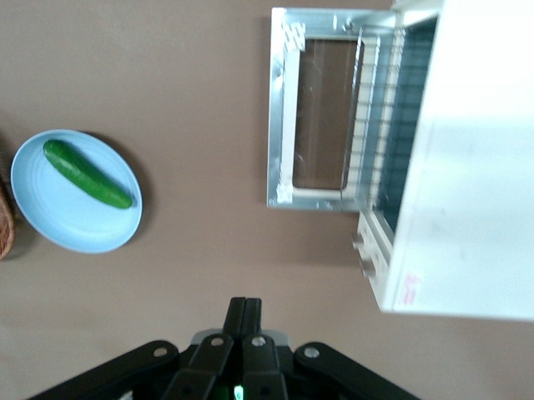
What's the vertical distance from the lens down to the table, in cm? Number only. 52.4
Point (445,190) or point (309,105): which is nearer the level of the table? point (309,105)
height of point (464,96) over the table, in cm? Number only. 21.0
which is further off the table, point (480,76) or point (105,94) point (480,76)
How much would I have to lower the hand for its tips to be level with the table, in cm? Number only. 40.2
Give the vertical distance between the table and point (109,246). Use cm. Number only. 2.2
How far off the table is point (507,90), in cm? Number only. 21.1
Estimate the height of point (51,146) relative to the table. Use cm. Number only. 3.6
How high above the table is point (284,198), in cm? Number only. 2.8
